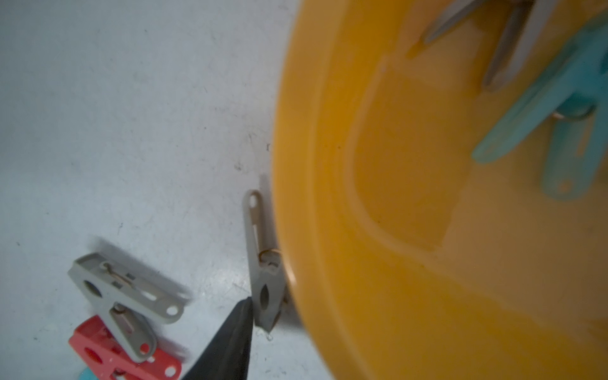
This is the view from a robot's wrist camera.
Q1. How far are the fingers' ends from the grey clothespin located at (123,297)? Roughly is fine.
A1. 9 cm

